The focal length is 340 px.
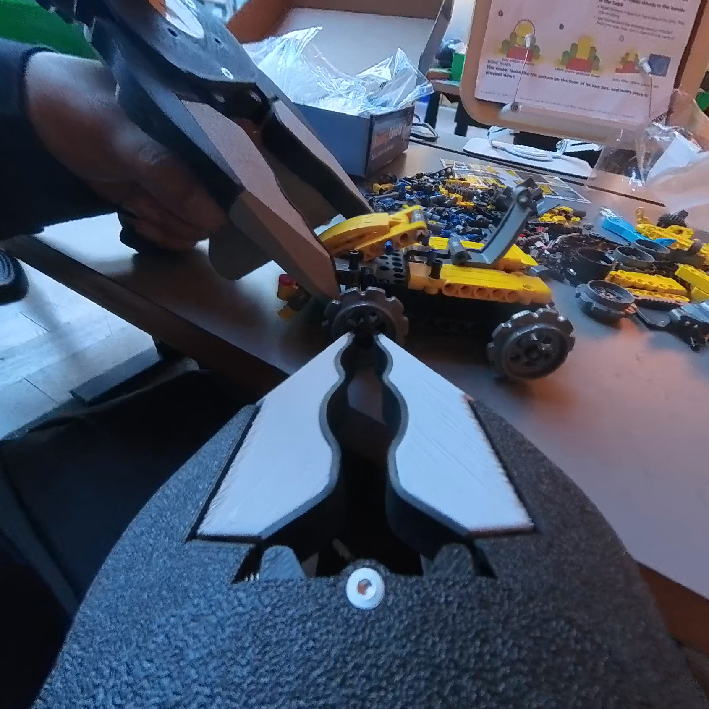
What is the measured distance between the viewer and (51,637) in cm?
13.4

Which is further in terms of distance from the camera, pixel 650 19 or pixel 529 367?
pixel 650 19

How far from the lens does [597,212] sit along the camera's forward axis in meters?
0.418

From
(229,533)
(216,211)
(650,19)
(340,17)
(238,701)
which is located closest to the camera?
(238,701)

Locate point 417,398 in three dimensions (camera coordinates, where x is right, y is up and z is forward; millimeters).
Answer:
(19, -13, 97)

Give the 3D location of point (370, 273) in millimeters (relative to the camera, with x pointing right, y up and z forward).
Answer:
(8, 39, 168)

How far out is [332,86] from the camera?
0.452 m

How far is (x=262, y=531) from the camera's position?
0.062 metres

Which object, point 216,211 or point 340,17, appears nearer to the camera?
point 216,211

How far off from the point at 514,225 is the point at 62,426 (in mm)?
305

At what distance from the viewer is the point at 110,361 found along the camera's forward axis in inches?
42.04

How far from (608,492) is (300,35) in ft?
1.795

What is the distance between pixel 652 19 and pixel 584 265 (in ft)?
1.642

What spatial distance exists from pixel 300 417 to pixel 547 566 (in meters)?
0.063

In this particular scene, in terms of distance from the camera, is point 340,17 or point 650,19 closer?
point 650,19

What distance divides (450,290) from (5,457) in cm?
27.5

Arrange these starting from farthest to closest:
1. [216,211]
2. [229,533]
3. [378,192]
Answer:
1. [378,192]
2. [216,211]
3. [229,533]

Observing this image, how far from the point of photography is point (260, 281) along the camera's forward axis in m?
0.222

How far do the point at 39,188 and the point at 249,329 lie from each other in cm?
12.9

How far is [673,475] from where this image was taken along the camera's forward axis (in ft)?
0.448

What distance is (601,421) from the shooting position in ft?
0.515

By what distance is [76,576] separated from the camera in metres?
0.161

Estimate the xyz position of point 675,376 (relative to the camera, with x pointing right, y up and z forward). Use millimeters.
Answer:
(187, -13, 188)
